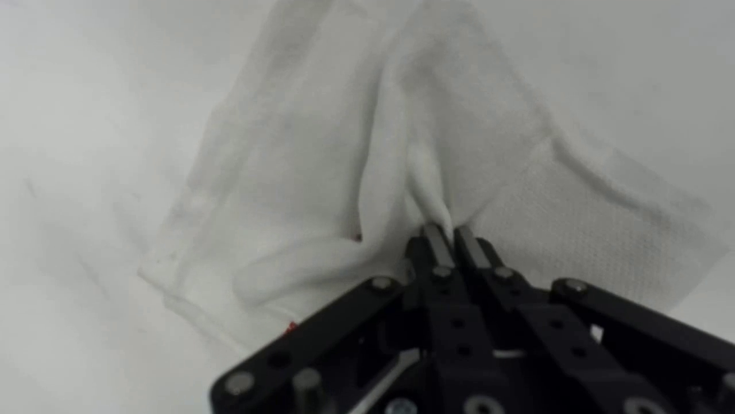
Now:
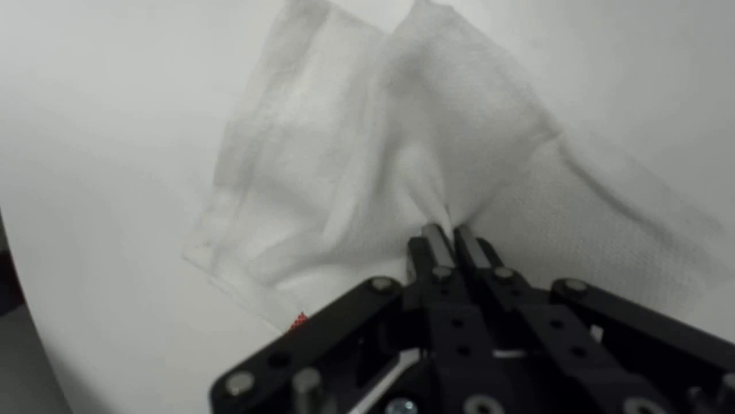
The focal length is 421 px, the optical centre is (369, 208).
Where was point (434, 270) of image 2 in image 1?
on the gripper
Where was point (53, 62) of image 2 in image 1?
out of view
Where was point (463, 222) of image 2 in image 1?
moved
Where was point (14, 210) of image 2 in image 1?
out of view
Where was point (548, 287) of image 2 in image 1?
moved
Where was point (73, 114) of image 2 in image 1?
out of view
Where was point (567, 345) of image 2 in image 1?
on the gripper
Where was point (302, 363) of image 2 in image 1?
on the gripper
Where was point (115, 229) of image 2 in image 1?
out of view
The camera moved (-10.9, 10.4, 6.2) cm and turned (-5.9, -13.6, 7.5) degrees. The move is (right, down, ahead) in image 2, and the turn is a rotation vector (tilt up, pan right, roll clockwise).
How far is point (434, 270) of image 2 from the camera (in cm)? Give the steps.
Same point in image 1: it moves with the camera, so can't triangulate
Depth by eye ≈ 13.2 cm
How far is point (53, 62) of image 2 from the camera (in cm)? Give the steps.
Same point in image 1: out of view, so can't triangulate
Depth by eye ≈ 21.3 cm
